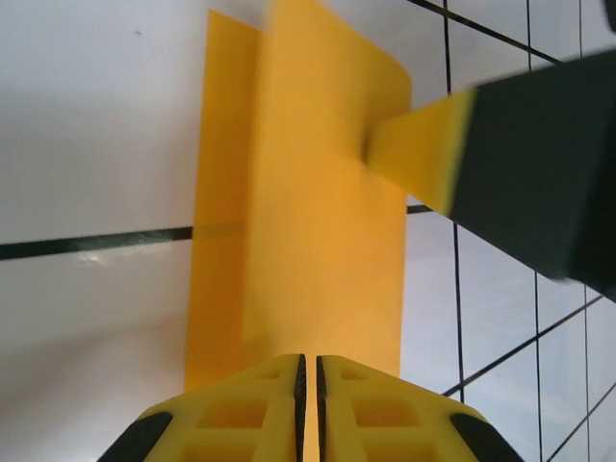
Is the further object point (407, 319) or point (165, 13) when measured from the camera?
point (407, 319)

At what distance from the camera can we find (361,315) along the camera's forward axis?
15.3 centimetres

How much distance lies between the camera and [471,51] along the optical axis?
0.212 metres

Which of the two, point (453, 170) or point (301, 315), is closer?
point (453, 170)

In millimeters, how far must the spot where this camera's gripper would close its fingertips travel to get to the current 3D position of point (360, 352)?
64

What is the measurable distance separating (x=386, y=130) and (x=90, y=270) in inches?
3.91

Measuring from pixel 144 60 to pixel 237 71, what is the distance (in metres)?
0.029

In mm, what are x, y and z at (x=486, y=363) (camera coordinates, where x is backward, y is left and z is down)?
(-227, -108, 78)

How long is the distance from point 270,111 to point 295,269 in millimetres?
52

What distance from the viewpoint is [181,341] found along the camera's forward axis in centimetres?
11.5

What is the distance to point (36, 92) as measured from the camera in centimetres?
9.2

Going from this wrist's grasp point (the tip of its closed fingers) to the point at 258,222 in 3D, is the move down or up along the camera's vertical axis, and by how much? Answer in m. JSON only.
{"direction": "up", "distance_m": 0.038}

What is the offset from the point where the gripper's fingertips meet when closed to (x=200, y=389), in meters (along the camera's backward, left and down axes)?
(0.021, 0.022, -0.004)

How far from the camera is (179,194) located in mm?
114

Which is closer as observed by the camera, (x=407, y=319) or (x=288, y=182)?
(x=288, y=182)

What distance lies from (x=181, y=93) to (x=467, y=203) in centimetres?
8.9

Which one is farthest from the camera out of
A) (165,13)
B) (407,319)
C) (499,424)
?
(499,424)

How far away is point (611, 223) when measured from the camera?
0.097m

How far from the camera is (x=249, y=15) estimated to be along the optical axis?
0.419ft

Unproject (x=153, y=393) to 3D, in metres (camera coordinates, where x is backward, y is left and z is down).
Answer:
(-0.111, 0.045, 0.047)

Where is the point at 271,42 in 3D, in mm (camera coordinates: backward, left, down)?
(-121, 11, -61)

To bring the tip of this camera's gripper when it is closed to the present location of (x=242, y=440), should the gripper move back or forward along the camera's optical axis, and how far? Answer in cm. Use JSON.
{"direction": "back", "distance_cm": 3.6}

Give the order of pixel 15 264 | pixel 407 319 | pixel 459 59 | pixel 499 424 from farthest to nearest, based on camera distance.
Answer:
pixel 499 424
pixel 459 59
pixel 407 319
pixel 15 264

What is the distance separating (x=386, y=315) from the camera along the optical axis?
16.5 cm

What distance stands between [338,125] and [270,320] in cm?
7.2

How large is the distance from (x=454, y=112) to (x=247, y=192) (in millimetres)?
68

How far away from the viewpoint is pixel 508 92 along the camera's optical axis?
0.097 m
